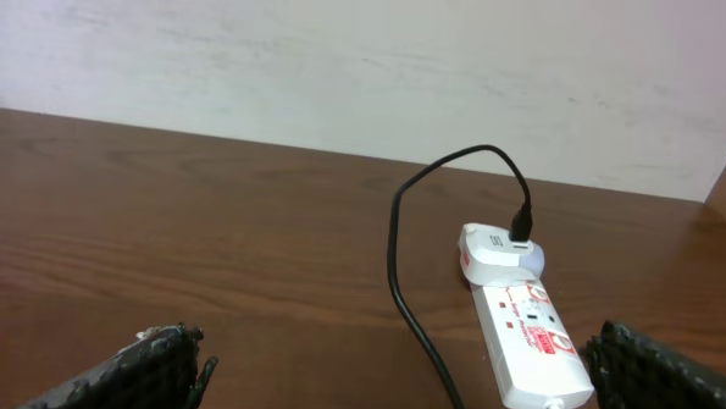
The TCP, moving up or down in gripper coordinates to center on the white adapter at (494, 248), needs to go 9.4 cm down.
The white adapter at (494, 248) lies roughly 26.3 cm from the fingertips.
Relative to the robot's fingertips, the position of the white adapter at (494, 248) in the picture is higher.
